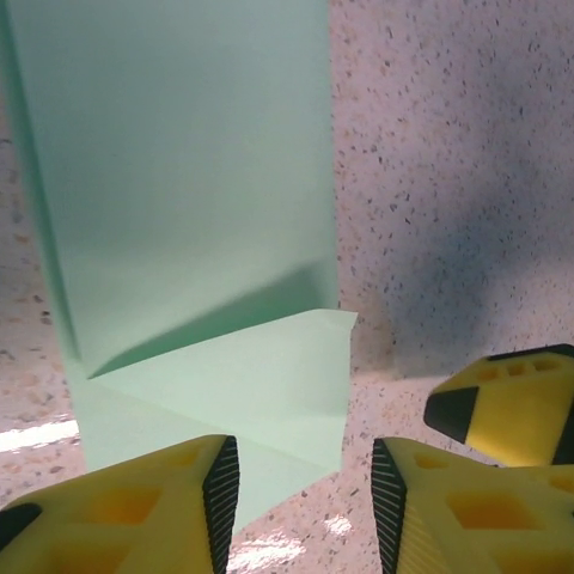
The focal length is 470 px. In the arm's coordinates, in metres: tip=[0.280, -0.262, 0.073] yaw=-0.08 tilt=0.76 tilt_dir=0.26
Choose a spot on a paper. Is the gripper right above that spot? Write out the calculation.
Paper: at (170, 120)
Where the gripper would land: (164, 363)
Offset right in the picture ≈ 0.006 m
Offset up in the picture ≈ 0.070 m
Picture right, in the arm's axes = (cos(yaw), sin(yaw)) = (cos(-0.08), sin(-0.08)) = (0.997, -0.080)
Picture up, in the arm's axes = (-sin(yaw), cos(yaw)) = (0.080, 0.997)
Move = offset right × picture right + offset up × picture up = 0.006 × (0.997, -0.080) + 0.070 × (0.080, 0.997) = (0.012, 0.069) m
Target = tip + move = (0.280, -0.262) + (0.012, 0.069) = (0.292, -0.193) m
Length of the move = √(0.012² + 0.069²) = 0.070 m
Lined up (within 0.02 m)? 0.070 ≥ 0.02, so no
